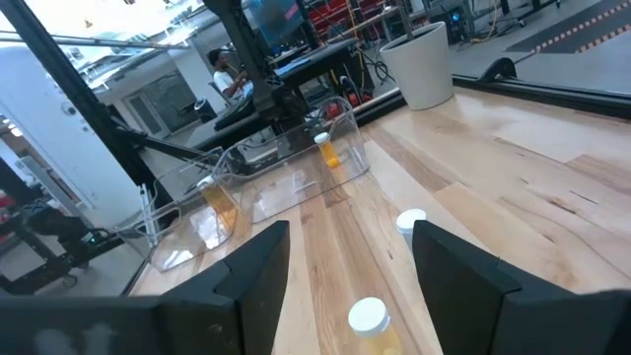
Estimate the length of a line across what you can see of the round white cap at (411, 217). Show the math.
Actual size ≈ 2.8 cm
Edges: (399, 230), (420, 209)
Size in pixels = √((420 - 399)² + (230 - 209)²) = 30 px
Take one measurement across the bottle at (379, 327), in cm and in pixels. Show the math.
Actual size ≈ 2.2 cm
Edges: (360, 336), (390, 323)
Size in pixels = √((390 - 360)² + (336 - 323)²) = 33 px
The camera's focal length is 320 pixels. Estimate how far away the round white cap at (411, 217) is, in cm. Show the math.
Depth = focal length × actual size / size in pixels = 320 × 2.8 / 30 = 29.9 cm
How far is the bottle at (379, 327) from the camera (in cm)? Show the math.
Depth = focal length × actual size / size in pixels = 320 × 2.2 / 33 = 21.3 cm
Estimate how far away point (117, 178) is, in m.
3.69
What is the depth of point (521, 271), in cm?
6.9
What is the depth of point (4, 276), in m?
2.69
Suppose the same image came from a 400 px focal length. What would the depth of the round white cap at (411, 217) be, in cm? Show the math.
Depth = focal length × actual size / size in pixels = 400 × 2.8 / 30 = 37.3 cm
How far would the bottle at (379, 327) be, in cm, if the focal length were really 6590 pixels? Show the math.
Depth = focal length × actual size / size in pixels = 6590 × 2.2 / 33 = 439.3 cm
